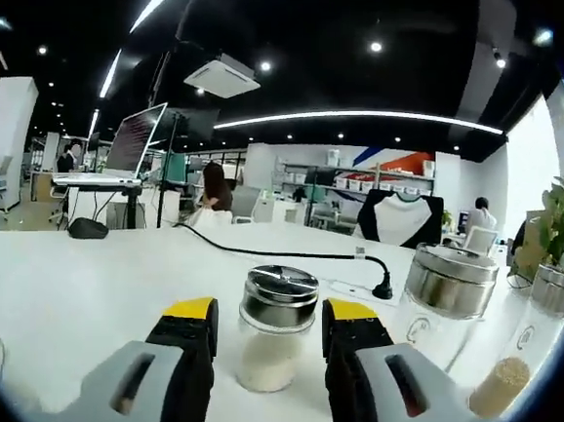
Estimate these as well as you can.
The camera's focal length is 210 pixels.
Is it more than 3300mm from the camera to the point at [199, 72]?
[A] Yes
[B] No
B

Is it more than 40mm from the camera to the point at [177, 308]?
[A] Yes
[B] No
A

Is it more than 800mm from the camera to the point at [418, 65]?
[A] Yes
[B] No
A

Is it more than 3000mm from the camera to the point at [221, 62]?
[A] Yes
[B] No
B

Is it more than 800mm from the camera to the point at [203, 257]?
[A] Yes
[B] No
B

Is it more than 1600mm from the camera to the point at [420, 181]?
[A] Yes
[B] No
A

